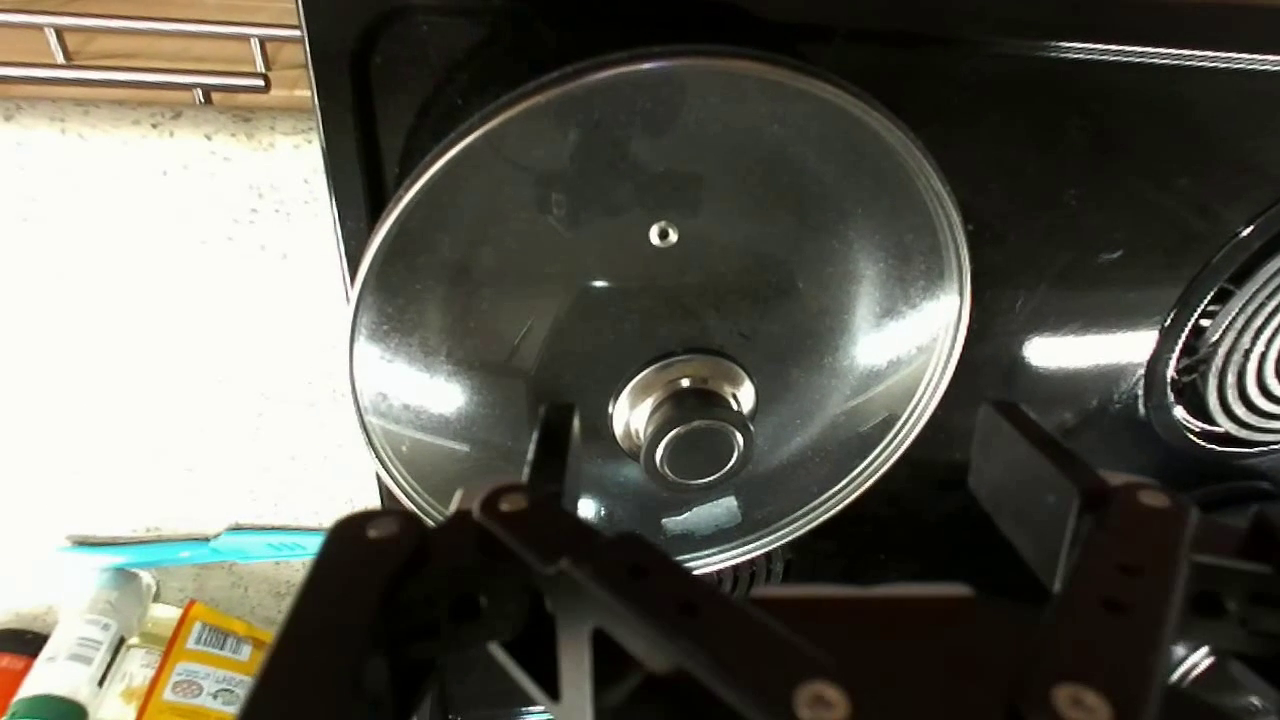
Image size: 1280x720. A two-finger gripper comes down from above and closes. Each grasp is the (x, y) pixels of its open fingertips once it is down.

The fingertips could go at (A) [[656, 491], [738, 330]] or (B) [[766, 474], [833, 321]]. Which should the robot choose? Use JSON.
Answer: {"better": "A", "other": "misses"}

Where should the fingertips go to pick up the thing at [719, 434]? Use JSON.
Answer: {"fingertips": [[609, 454], [756, 367]]}

